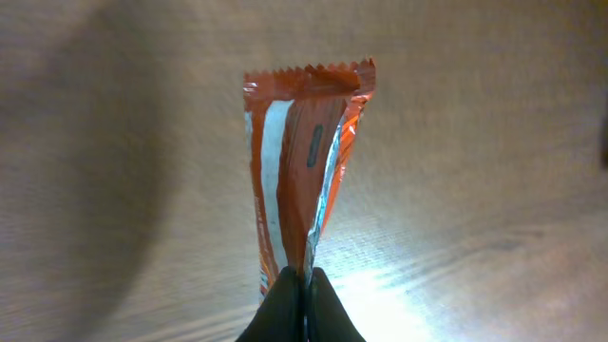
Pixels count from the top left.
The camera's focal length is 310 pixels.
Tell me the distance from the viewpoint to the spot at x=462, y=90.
roughly 25.5cm

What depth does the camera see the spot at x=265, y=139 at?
roughly 8.9cm

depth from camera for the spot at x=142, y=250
roughly 15.5cm

